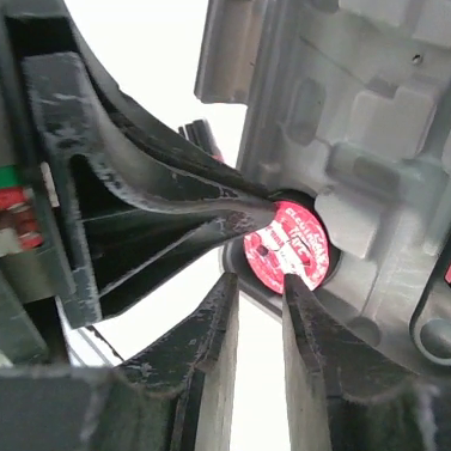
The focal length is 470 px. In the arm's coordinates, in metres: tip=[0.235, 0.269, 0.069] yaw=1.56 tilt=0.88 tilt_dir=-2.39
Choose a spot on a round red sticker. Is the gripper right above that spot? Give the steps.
Round red sticker: pixel (292, 247)
Where the gripper would land: (326, 249)
Error right in the image ≈ -0.015 m
Error up in the image ≈ -0.002 m
Image right, in the arm's axes = (cos(yaw), sin(yaw)) = (cos(1.56), sin(1.56)) = (0.011, 1.000)
Image up, in the arm's axes = (-sin(yaw), cos(yaw)) = (-1.000, 0.011)
Move = error right × image right + error up × image up = -0.015 × (0.011, 1.000) + (-0.002) × (-1.000, 0.011) = (0.002, -0.015) m
Target = tip + move = (0.235, 0.269) + (0.002, -0.015) = (0.237, 0.254) m
Length of the move = √(0.002² + (-0.015)²) = 0.015 m
Lined up (within 0.02 m)? 0.015 < 0.02, so yes
